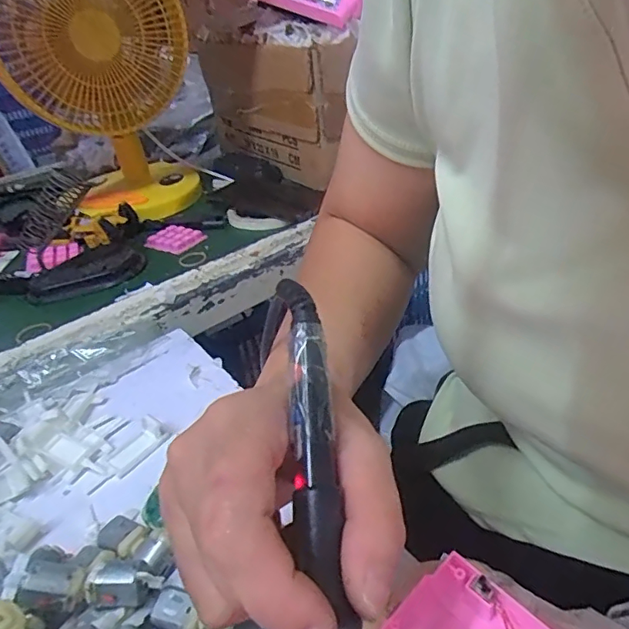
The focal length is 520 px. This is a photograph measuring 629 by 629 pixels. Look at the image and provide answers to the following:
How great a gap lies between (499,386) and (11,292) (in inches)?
20.55

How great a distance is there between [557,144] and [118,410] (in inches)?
13.67

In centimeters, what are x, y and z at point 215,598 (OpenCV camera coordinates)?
(-3.2, 9.4, 18.1)

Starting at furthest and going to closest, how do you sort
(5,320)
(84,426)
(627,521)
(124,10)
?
(124,10) > (5,320) > (84,426) > (627,521)

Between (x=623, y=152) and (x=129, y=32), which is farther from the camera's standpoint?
(x=129, y=32)

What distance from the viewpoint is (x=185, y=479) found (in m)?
0.182

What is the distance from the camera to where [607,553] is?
29.0 centimetres

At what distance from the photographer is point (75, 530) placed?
0.325 m

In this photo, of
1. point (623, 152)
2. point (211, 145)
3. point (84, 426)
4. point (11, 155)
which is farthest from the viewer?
point (11, 155)

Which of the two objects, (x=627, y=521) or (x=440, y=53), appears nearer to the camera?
(x=440, y=53)

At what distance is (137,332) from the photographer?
47.5 centimetres

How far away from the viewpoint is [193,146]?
88.1 centimetres

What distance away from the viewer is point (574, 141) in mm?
190

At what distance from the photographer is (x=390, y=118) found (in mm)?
288

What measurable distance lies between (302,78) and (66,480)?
1.654 ft

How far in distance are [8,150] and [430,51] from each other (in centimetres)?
209.7

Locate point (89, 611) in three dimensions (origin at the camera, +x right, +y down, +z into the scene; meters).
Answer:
(-0.108, 0.143, 0.266)

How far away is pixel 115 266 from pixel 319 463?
0.453 meters

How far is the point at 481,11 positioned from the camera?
0.697 feet

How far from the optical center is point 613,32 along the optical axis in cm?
17.6

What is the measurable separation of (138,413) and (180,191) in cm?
41.8

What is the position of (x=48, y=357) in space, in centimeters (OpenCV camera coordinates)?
(-22.1, 3.5, 44.8)

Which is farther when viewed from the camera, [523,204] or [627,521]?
[627,521]
